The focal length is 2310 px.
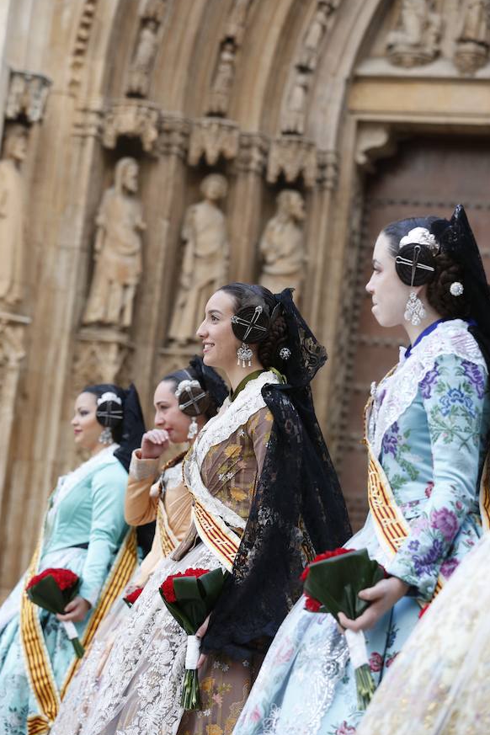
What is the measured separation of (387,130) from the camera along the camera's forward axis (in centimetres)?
1770

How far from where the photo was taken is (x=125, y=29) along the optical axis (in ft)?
55.6

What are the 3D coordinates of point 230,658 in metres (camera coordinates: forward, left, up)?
(6.43, 0.04, -0.81)

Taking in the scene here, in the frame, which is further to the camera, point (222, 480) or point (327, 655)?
point (222, 480)

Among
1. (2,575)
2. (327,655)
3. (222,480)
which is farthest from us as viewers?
(2,575)

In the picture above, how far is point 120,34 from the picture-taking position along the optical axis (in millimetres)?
16916

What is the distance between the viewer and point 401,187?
1810 centimetres

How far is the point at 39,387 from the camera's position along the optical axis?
1636cm

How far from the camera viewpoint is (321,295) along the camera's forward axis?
56.5 feet

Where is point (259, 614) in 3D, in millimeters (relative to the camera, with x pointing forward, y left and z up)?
(6348, -41, -678)

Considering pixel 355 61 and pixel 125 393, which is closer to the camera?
pixel 125 393

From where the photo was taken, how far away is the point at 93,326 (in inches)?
654

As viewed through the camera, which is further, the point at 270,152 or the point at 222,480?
the point at 270,152

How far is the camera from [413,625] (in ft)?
16.8

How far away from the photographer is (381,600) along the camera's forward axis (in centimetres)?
497

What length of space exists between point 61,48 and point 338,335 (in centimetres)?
300

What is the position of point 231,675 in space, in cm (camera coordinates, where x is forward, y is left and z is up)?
(643, 4, -86)

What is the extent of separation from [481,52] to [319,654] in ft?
40.5

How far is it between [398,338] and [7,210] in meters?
3.47

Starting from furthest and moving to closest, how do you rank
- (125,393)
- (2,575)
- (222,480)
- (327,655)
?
(2,575), (125,393), (222,480), (327,655)

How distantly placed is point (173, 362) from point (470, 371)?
11.5m

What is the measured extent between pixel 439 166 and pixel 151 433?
10187 millimetres

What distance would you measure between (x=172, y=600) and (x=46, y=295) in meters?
10.3
